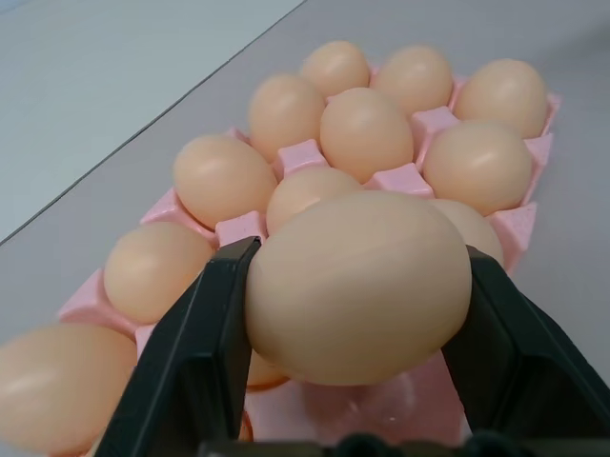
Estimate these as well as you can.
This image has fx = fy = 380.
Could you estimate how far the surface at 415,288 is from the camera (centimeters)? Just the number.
6.7
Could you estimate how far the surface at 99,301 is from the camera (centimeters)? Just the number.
12.4
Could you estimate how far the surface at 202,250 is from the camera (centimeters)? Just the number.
13.0
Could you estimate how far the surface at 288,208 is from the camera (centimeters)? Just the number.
12.3
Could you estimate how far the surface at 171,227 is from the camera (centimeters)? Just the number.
13.2
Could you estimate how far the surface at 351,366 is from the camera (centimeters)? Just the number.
7.1
